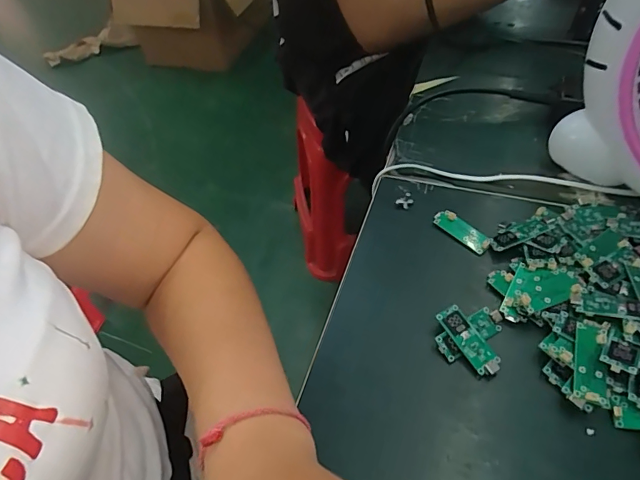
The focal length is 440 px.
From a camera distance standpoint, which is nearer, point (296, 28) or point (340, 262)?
point (296, 28)

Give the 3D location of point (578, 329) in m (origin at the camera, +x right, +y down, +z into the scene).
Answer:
(0.166, 0.058, 0.281)

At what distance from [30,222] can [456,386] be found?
0.26 meters

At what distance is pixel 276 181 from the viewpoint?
152.7 centimetres

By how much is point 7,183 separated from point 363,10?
0.53 m

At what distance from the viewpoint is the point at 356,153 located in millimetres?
847

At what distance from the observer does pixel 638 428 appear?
257 mm

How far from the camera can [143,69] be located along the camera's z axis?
6.278 feet

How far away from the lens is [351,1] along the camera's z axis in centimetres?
58.6

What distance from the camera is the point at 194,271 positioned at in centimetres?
29.2

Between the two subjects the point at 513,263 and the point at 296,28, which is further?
the point at 296,28

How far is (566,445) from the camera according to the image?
0.26 metres

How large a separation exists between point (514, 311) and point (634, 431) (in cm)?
9.3

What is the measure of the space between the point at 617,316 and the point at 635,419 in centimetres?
6.1

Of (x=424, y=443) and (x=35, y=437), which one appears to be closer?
(x=35, y=437)

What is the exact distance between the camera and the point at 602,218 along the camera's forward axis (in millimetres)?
349

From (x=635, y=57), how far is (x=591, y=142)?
0.268 ft

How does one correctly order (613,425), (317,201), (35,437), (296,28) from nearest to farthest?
(35,437) < (613,425) < (296,28) < (317,201)

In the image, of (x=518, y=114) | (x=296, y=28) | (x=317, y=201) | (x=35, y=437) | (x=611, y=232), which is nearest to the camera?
(x=35, y=437)

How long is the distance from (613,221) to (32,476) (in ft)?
1.30

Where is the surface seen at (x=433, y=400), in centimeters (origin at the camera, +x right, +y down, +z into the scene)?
(7.3, 10.4, 28.4)

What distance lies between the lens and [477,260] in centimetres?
34.8

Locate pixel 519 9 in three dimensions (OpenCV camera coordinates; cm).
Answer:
(26.7, -30.8, 58.6)
